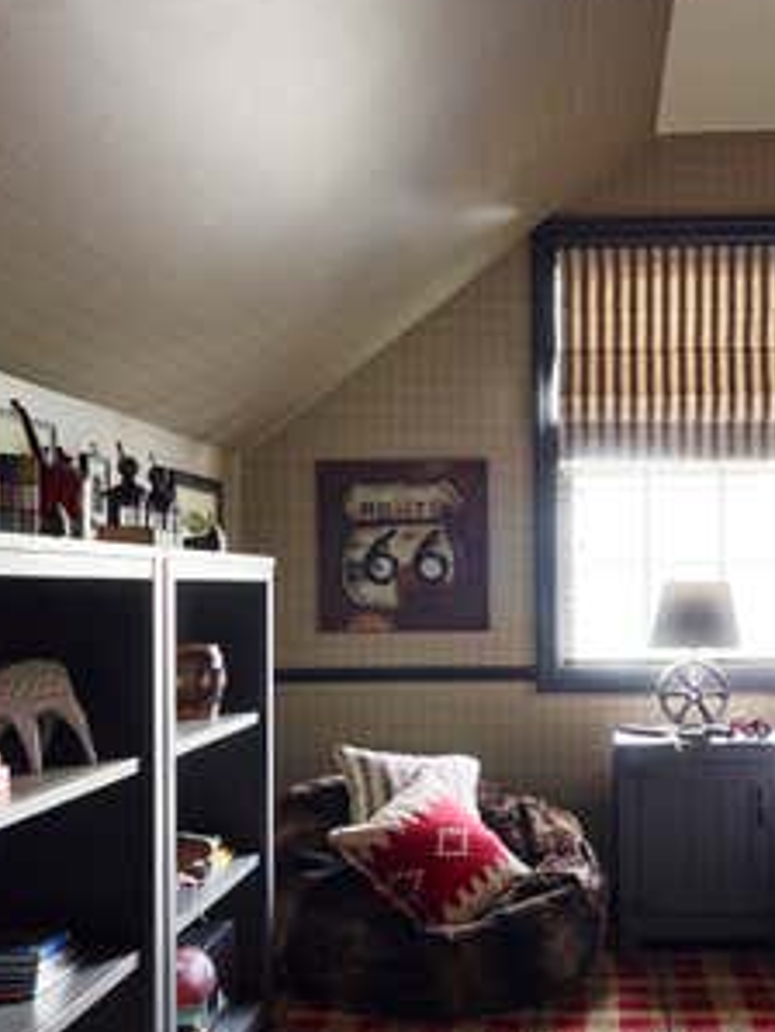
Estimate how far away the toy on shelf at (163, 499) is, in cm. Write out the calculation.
Endpoints: (161, 464), (161, 535)
Actual size: about 18.7 cm
Size in the image = 535 - 464 = 71 px
Focal length: about 1280 px
Depth = focal length * actual size / size in the image = 1280 * 18.7 / 71 = 337.1 cm
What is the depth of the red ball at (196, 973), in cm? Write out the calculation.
Endpoints: (196, 946), (197, 1009)
Actual size: about 14.6 cm
Size in the image = sqrt((197 - 196)^2 + (1009 - 946)^2) = 63 px
Depth = focal length * actual size / size in the image = 1280 * 14.6 / 63 = 296.6 cm
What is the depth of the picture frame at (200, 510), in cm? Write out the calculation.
Endpoints: (197, 473), (197, 541)
Actual size: about 22.8 cm
Size in the image = 541 - 473 = 68 px
Depth = focal length * actual size / size in the image = 1280 * 22.8 / 68 = 429.2 cm
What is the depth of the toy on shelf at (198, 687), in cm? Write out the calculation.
Endpoints: (201, 643), (201, 721)
Actual size: about 19.4 cm
Size in the image = 721 - 643 = 78 px
Depth = focal length * actual size / size in the image = 1280 * 19.4 / 78 = 318.4 cm
